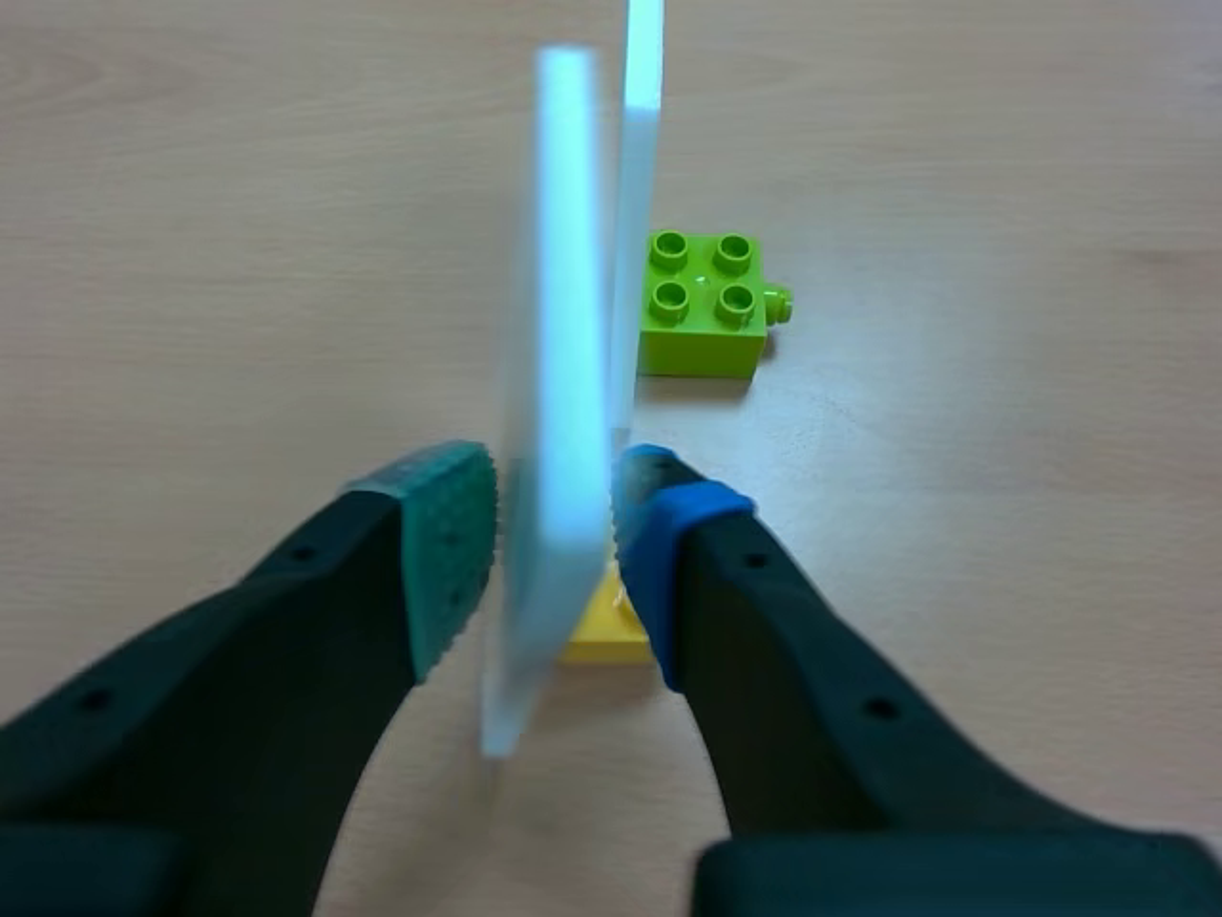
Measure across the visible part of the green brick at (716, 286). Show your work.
Actual size ≈ 3.6 cm
Edge pixels: (711, 376), (720, 235)
Apparent size = √((720 − 711)² + (376 − 235)²) = 141 px
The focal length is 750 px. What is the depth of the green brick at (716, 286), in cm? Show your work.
Distance = focal length × actual size ÷ apparent size = 750 × 3.6 ÷ 141 = 19.1 cm
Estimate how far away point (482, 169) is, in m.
0.242
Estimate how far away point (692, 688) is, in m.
0.100
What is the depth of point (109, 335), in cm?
21.3
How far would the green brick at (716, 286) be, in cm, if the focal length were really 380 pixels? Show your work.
Distance = focal length × actual size ÷ apparent size = 380 × 3.6 ÷ 141 = 9.7 cm
